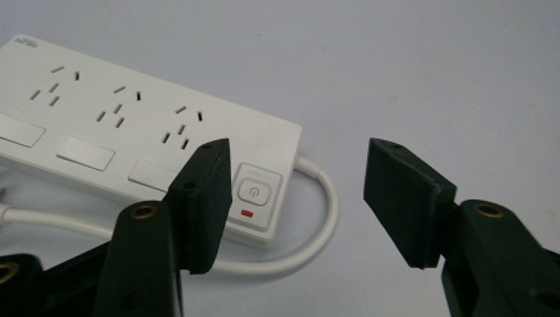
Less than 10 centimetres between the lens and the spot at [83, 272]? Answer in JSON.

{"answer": true}

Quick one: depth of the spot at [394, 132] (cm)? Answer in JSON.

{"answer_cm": 24.9}

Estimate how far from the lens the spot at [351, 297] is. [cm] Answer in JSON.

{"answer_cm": 18.2}

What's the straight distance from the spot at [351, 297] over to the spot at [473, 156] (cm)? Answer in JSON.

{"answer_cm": 16.9}

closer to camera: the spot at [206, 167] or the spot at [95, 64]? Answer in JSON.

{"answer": "spot at [206, 167]"}

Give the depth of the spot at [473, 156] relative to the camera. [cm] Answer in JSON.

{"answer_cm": 25.1}

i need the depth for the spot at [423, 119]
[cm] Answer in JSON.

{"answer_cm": 26.1}

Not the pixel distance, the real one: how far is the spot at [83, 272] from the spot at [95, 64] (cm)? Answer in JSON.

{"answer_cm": 18.5}

